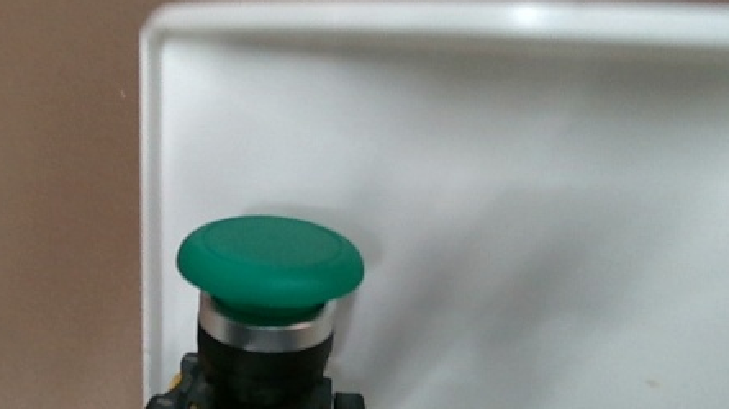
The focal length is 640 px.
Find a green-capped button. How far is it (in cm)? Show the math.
Position in the image: (269, 269)
Endpoints: (179, 269), (362, 269)
Apparent size = 362 - 179 = 183 px
True size: about 4.3 cm
Distance from the camera = focal length * true size / apparent size = 640 * 4.3 / 183 = 15.0 cm
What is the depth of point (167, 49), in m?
0.209
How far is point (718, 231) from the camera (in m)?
0.193
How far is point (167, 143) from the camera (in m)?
0.220
